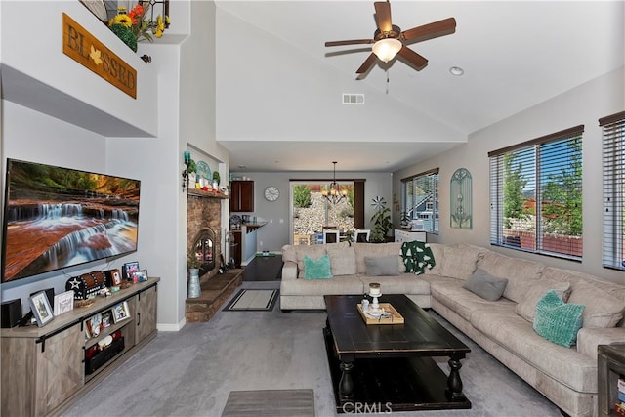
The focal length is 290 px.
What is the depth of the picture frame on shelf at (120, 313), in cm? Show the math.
Edges: (112, 315), (129, 308)
True size ≈ 17.7 cm
Size in pixels = √((129 - 112)² + (315 - 308)²) = 18 px
Distance = focal length × true size / size in pixels = 290 × 17.7 / 18 = 285.2 cm
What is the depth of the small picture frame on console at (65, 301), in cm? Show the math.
Edges: (73, 290), (54, 316)
True size ≈ 25.1 cm
Size in pixels = √((73 - 54)² + (316 - 290)²) = 32 px
Distance = focal length × true size / size in pixels = 290 × 25.1 / 32 = 227.5 cm
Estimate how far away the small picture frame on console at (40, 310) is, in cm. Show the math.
Edges: (35, 292), (47, 323)
True size ≈ 23.7 cm
Size in pixels = √((47 - 35)² + (323 - 292)²) = 33 px
Distance = focal length × true size / size in pixels = 290 × 23.7 / 33 = 208.3 cm
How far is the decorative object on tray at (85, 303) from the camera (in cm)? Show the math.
Edges: (74, 304), (94, 301)
True size ≈ 17.6 cm
Size in pixels = √((94 - 74)² + (304 - 301)²) = 20 px
Distance = focal length × true size / size in pixels = 290 × 17.6 / 20 = 255.2 cm
